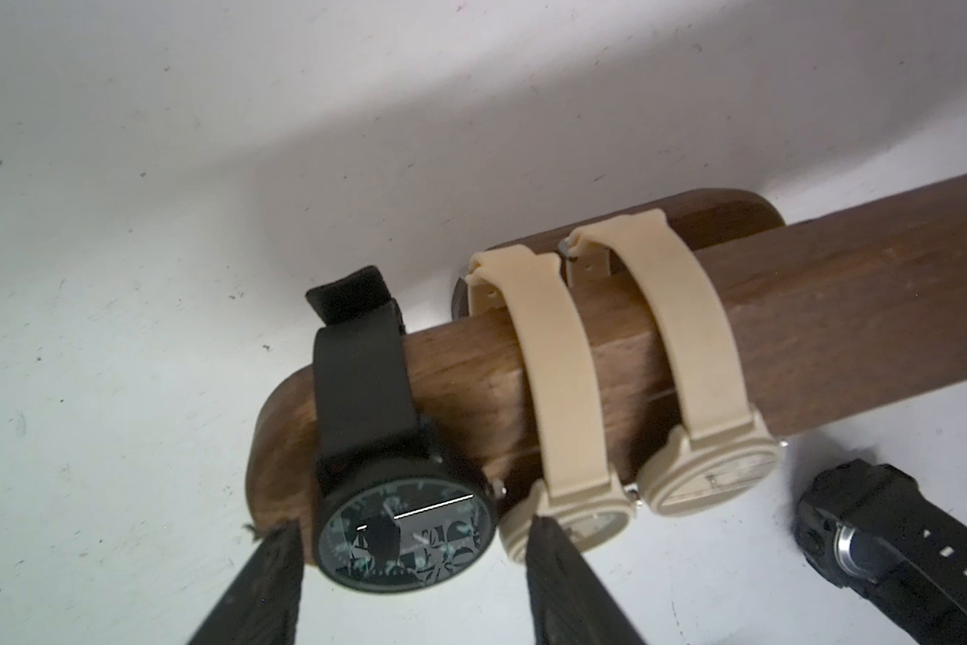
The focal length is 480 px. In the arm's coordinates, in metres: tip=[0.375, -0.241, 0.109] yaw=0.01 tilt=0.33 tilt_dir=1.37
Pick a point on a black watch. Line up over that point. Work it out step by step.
Black watch: at (405, 537)
Spot straight below the gripper: (418, 530)
Offset right in the image ~ -0.003 m
Offset up in the image ~ -0.002 m
Image right, in the arm's axes = (cos(yaw), sin(yaw)) = (cos(0.01), sin(0.01)) = (1.000, 0.010)
Image up, in the arm's axes = (-sin(yaw), cos(yaw)) = (-0.010, 1.000)
Move = offset right * image right + offset up * image up = -0.003 * (1.000, 0.010) + (-0.002) * (-0.010, 1.000) = (-0.003, -0.002) m
New position = tip + move = (0.375, -0.241) + (-0.003, -0.002) = (0.372, -0.243) m
Length of the move = sqrt((-0.003)**2 + (-0.002)**2) = 0.004 m
Lined up to begin with (within 0.02 m)? 0.004 < 0.02, so yes
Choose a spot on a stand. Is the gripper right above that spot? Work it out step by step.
Stand: at (856, 308)
Spot straight below the gripper: (418, 530)
Offset right in the image ~ 0.104 m
Offset up in the image ~ 0.040 m
Image right, in the arm's axes = (cos(yaw), sin(yaw)) = (cos(0.01), sin(0.01)) = (1.000, 0.010)
Image up, in the arm's axes = (-sin(yaw), cos(yaw)) = (-0.010, 1.000)
Move = offset right * image right + offset up * image up = 0.104 * (1.000, 0.010) + 0.040 * (-0.010, 1.000) = (0.104, 0.041) m
New position = tip + move = (0.375, -0.241) + (0.104, 0.041) = (0.479, -0.200) m
Length of the move = sqrt(0.104**2 + 0.041**2) = 0.112 m
Lined up (within 0.02 m)? 0.112 >= 0.02, so no
